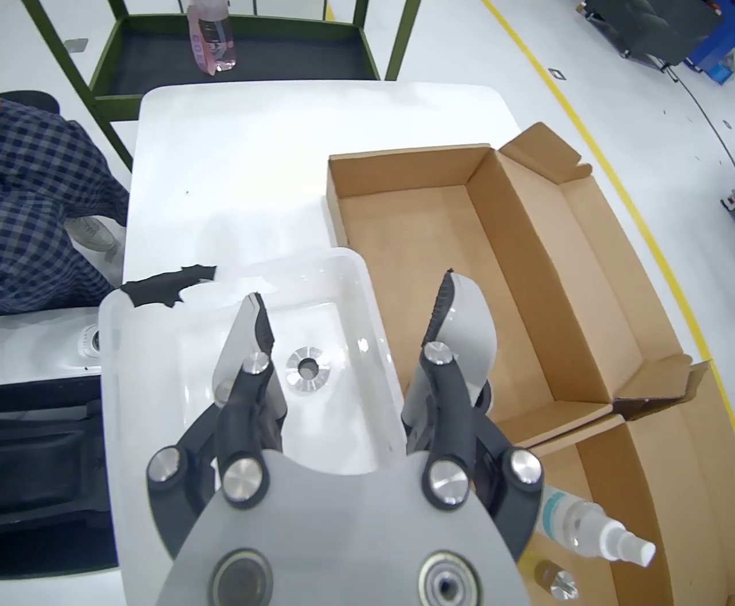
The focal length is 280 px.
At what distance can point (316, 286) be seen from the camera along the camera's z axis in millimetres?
273

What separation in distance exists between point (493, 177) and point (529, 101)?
1.756 metres

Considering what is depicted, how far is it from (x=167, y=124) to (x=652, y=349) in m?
0.749

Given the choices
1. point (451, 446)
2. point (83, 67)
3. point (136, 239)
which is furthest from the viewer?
point (83, 67)

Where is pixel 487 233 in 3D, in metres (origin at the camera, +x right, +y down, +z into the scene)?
(0.176, -0.075, 0.364)

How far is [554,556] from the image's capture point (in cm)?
24.6

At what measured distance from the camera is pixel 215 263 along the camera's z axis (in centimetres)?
30.9

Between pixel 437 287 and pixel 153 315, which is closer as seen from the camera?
pixel 153 315

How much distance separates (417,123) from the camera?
428mm

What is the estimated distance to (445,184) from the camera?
380 mm

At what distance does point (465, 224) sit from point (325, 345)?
24.4 centimetres

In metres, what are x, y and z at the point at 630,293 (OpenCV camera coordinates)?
(0.407, 0.008, 0.378)

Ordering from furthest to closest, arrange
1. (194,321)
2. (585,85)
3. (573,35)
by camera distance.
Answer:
(573,35), (585,85), (194,321)

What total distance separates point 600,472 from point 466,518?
0.349 meters

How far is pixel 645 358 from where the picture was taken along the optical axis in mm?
353

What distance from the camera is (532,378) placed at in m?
0.306

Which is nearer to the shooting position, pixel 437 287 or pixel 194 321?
pixel 194 321

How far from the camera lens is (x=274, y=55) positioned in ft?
2.321

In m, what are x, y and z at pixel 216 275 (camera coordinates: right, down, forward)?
(-0.106, -0.010, 0.208)

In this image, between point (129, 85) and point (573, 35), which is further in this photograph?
point (573, 35)

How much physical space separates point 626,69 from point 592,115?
1.068 m

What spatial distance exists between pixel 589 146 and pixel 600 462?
1.913m

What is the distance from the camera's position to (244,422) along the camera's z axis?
70 mm
